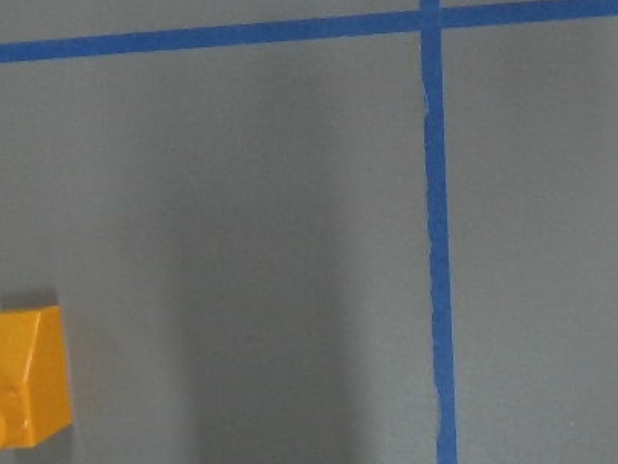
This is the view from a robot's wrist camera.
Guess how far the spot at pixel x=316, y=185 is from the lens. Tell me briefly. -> The estimated depth of the spot at pixel x=316, y=185 from the camera is 35.3 cm.
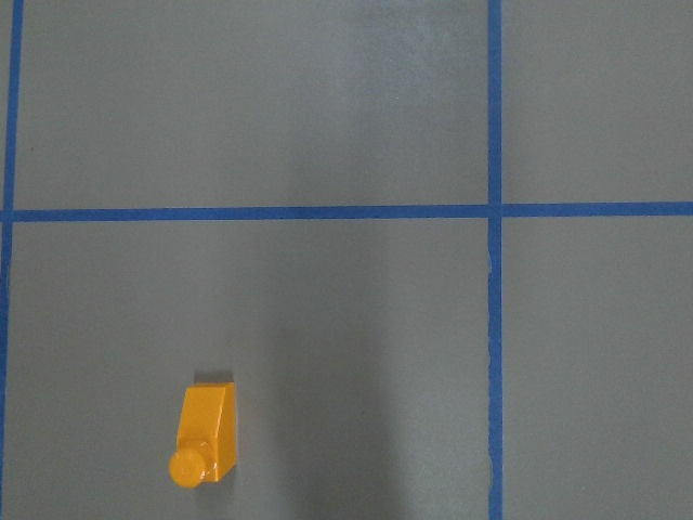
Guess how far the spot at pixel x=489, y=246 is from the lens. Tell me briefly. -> The estimated depth of the spot at pixel x=489, y=246 from the camera is 37.3 cm.
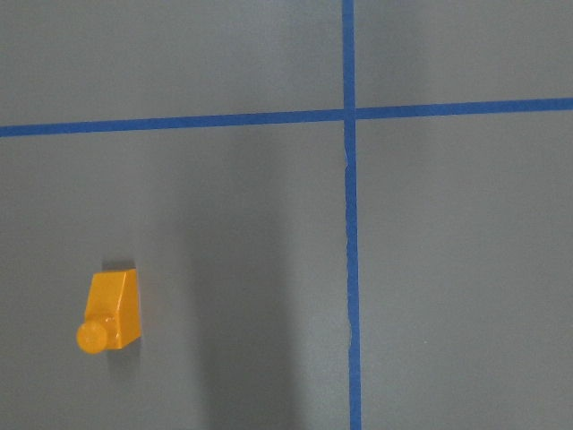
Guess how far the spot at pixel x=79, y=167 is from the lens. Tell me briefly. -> The estimated depth of the spot at pixel x=79, y=167 from the camera is 38.8 cm.
